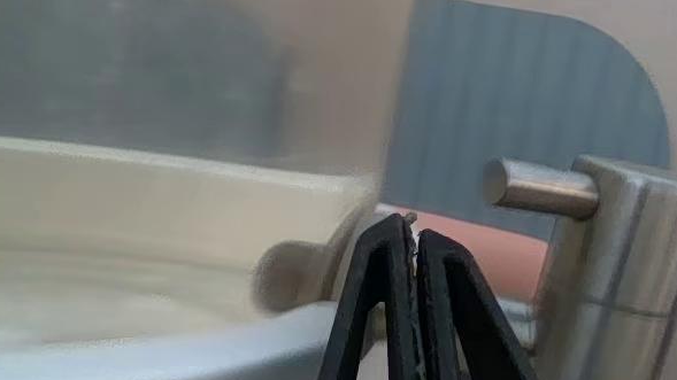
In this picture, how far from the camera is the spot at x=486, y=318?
In camera coordinates, the spot at x=486, y=318 has a depth of 4.4in.

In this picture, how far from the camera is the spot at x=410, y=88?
In camera coordinates, the spot at x=410, y=88 has a depth of 46.1in.

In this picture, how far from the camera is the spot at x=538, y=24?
In camera coordinates, the spot at x=538, y=24 has a depth of 43.5in.

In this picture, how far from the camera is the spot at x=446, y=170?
In camera coordinates, the spot at x=446, y=170 has a depth of 45.8in.

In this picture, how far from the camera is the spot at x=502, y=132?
In camera coordinates, the spot at x=502, y=132 has a depth of 44.6in.

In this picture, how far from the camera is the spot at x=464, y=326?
In camera coordinates, the spot at x=464, y=326 has a depth of 4.6in.

